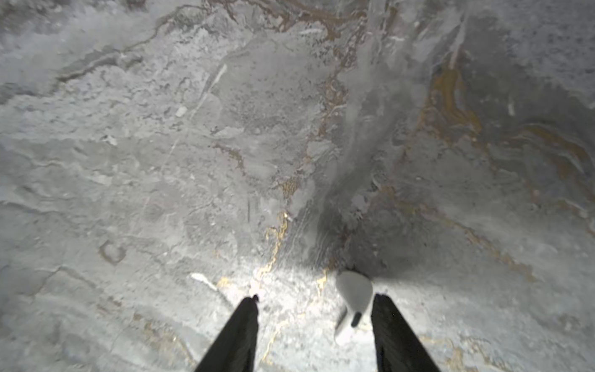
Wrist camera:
Prompt: need distance the white stemmed earbud at x=353, y=290 to the point at x=211, y=304
I need it in millimeters.
Response: 72 mm

Prompt: Along the viewing direction, how far away is the white stemmed earbud at x=353, y=290, in millimeters?
Response: 128 mm

Prompt: distance from the point at x=428, y=289 to the point at x=339, y=47, in millimeters?
Response: 110 mm

Prompt: What is the depth value of the point at x=55, y=327, in millimeters?
Response: 170 mm

Prompt: Work out which of the point at x=60, y=294 and the point at x=428, y=289 is closer to the camera.
Response: the point at x=428, y=289

Prompt: Which object lies further away from the lens, the point at x=84, y=161 or the point at x=339, y=47?
Response: the point at x=84, y=161

Prompt: What's the distance to the point at x=211, y=304 from the camera position, in millimeters?
Response: 150 mm

Prompt: From this vantage point, how far off is the point at x=70, y=193, in millimeters?
Response: 156 mm

